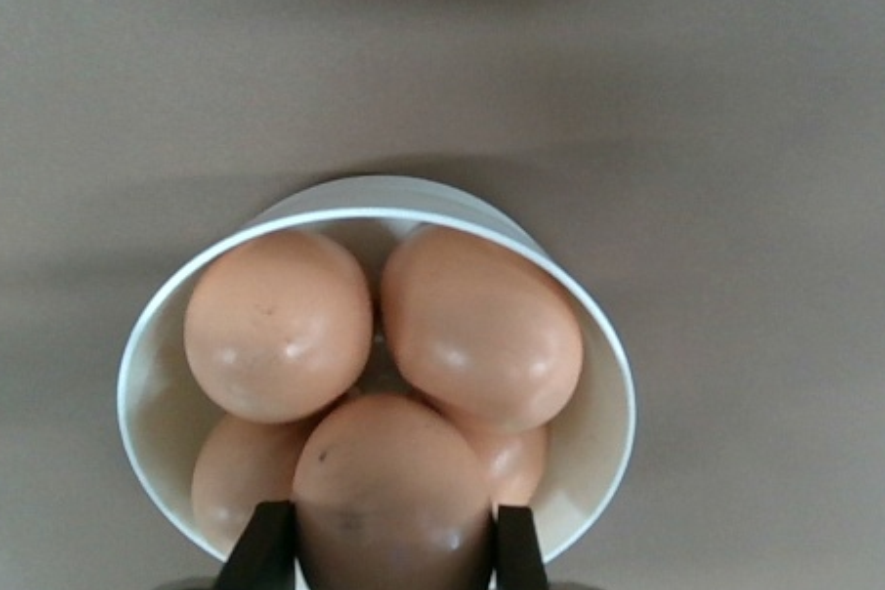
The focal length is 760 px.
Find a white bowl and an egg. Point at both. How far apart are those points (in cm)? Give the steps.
White bowl: pixel (368, 211), depth ≈ 16.5 cm
Egg: pixel (280, 313), depth ≈ 16.0 cm
Gap across the image ≈ 2.8 cm
Depth gap = 16.5 - 16.0 = 0.5 cm
Straight-line distance = sqrt(gap across the image^2 + depth gap^2) = sqrt(2.8^2 + 0.5^2) = 2.8 cm
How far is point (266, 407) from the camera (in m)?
0.17
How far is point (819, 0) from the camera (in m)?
0.17
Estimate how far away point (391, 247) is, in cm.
19.4
